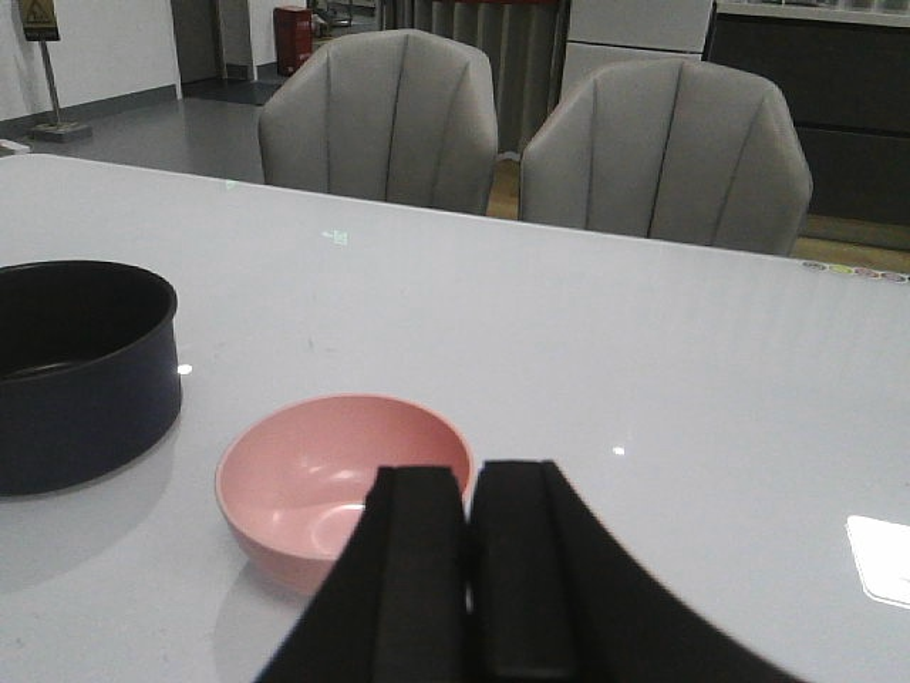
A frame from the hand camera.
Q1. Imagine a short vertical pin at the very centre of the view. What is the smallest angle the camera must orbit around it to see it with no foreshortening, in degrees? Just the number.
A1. 29

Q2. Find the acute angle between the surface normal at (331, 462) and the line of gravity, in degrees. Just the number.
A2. 55

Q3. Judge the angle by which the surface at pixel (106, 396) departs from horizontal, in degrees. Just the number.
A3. 84

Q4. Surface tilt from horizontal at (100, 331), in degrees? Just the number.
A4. 88

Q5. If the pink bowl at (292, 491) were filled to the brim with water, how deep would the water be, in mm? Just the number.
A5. 49

